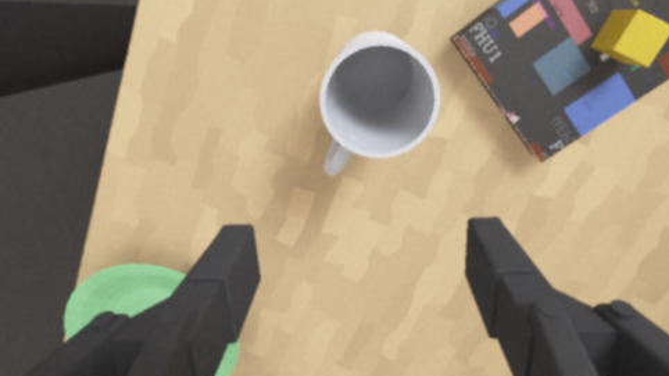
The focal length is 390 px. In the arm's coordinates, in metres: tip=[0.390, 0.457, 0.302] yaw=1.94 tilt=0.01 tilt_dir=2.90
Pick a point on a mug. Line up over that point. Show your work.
Mug: pixel (376, 99)
Where the gripper would land: (361, 104)
Offset right in the image ≈ 0.012 m
Offset up in the image ≈ 0.004 m
Image right, in the arm's axes = (cos(yaw), sin(yaw)) = (cos(1.94), sin(1.94)) = (-0.361, 0.933)
Image up, in the arm's axes = (-sin(yaw), cos(yaw)) = (-0.933, -0.361)
Move = offset right × image right + offset up × image up = 0.012 × (-0.361, 0.933) + 0.004 × (-0.933, -0.361) = (-0.008, 0.010) m
New position = tip + move = (0.390, 0.457) + (-0.008, 0.010) = (0.382, 0.467) m
Distance to move = √((-0.008)² + 0.010²) = 0.013 m
Already lined up (within 0.02 m)? 0.013 < 0.02, so yes
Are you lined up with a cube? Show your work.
Cube: pixel (632, 36)
Where the gripper would land: (361, 104)
Offset right in the image ≈ 0.187 m
Offset up in the image ≈ 0.051 m
Image right, in the arm's axes = (cos(yaw), sin(yaw)) = (cos(1.94), sin(1.94)) = (-0.361, 0.933)
Image up, in the arm's axes = (-sin(yaw), cos(yaw)) = (-0.933, -0.361)
Move = offset right × image right + offset up × image up = 0.187 × (-0.361, 0.933) + 0.051 × (-0.933, -0.361) = (-0.115, 0.156) m
New position = tip + move = (0.390, 0.457) + (-0.115, 0.156) = (0.275, 0.613) m
Distance to move = √((-0.115)² + 0.156²) = 0.194 m
Lined up (within 0.02 m)? 0.194 ≥ 0.02, so no
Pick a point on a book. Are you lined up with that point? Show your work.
Book: pixel (576, 4)
Where the gripper would land: (361, 104)
Offset right in the image ≈ 0.161 m
Offset up in the image ≈ 0.074 m
Image right, in the arm's axes = (cos(yaw), sin(yaw)) = (cos(1.94), sin(1.94)) = (-0.361, 0.933)
Image up, in the arm's axes = (-sin(yaw), cos(yaw)) = (-0.933, -0.361)
Move = offset right × image right + offset up × image up = 0.161 × (-0.361, 0.933) + 0.074 × (-0.933, -0.361) = (-0.127, 0.123) m
New position = tip + move = (0.390, 0.457) + (-0.127, 0.123) = (0.263, 0.580) m
Distance to move = √((-0.127)² + 0.123²) = 0.177 m
Lined up (within 0.02 m)? 0.177 ≥ 0.02, so no
